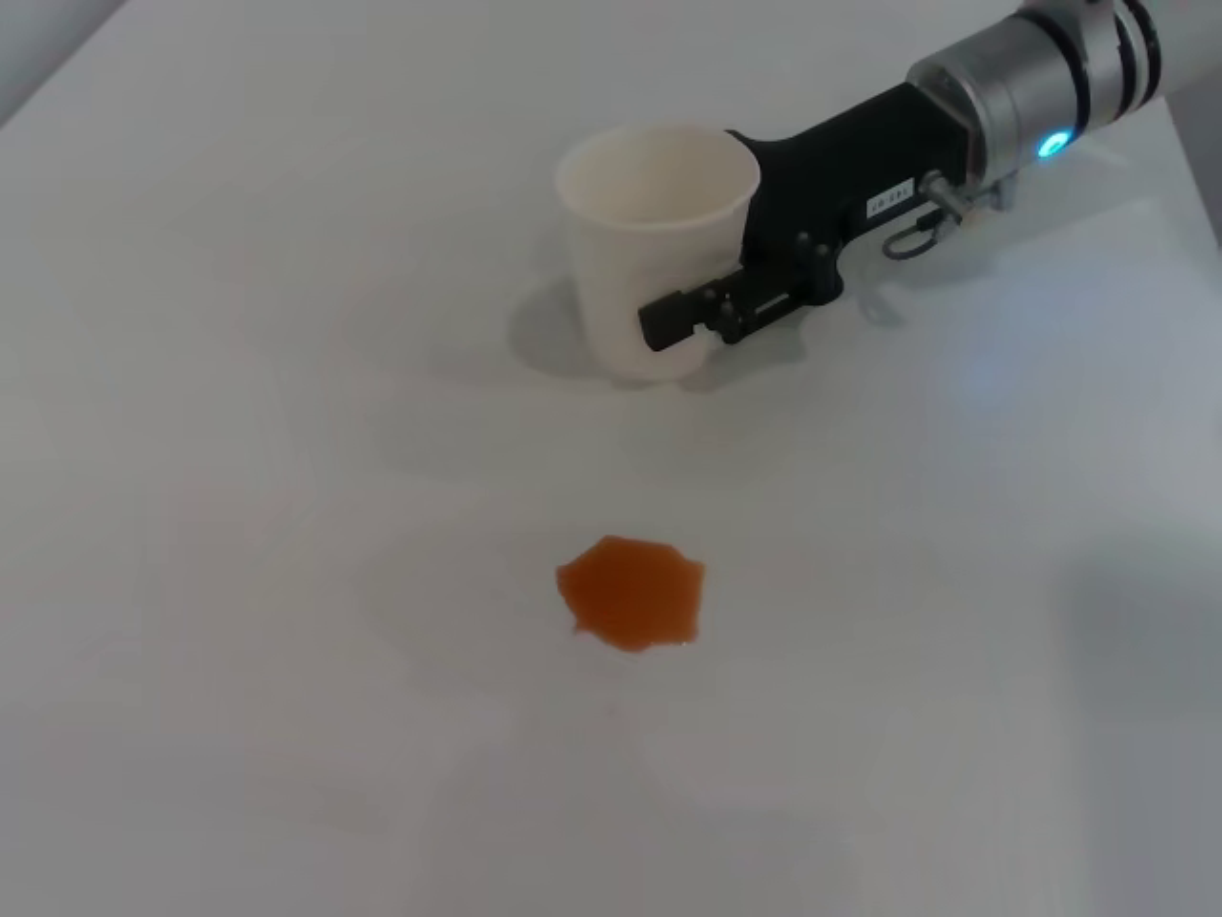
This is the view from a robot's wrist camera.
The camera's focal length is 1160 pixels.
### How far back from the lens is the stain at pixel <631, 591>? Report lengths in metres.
Depth: 0.391 m.

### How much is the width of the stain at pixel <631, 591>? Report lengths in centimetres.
I'd estimate 4.8 cm.

